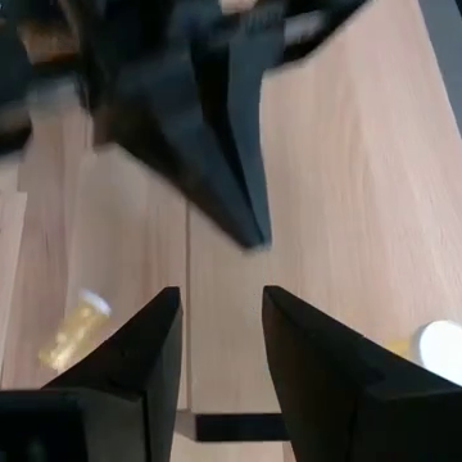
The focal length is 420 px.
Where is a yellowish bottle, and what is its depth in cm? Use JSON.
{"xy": [75, 330], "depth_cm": 33.7}
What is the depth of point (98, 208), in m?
0.381
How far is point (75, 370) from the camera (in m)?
0.063
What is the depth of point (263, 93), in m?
0.275
